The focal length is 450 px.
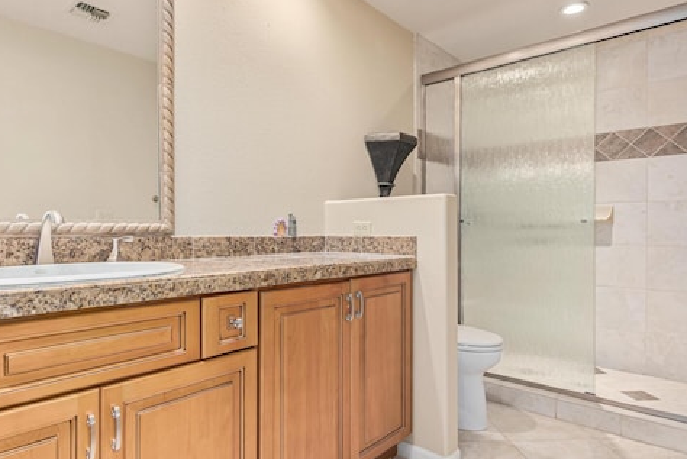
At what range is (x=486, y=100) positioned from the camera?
264 centimetres

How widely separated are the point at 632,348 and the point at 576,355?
39.1 inches

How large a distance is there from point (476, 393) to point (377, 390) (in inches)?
29.7

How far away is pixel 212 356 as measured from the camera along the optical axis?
1123mm

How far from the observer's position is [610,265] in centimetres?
313

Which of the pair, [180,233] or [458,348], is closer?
[180,233]

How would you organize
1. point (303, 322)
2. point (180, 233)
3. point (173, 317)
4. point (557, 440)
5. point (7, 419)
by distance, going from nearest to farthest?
1. point (7, 419)
2. point (173, 317)
3. point (303, 322)
4. point (180, 233)
5. point (557, 440)

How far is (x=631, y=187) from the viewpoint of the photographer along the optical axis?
10.0 ft

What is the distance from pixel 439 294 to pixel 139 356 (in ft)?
3.93

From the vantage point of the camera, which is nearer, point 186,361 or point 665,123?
point 186,361

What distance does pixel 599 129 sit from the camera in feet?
10.5

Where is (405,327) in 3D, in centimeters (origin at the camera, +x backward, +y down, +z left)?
(-186, 41, -25)

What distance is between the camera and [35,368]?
814 mm

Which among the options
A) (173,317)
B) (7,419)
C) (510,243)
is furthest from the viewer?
(510,243)

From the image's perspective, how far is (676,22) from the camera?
2.07 meters

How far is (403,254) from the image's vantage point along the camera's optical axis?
76.0 inches

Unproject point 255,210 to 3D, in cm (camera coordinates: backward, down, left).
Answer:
(-198, -8, 39)

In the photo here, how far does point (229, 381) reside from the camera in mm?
1161

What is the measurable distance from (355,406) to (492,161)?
1629 mm

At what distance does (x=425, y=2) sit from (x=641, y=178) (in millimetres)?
1811

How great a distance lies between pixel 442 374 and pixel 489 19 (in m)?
2.22

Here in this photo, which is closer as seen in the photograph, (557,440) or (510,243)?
(557,440)

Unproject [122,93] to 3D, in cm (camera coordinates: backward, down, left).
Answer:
(-154, -47, 77)
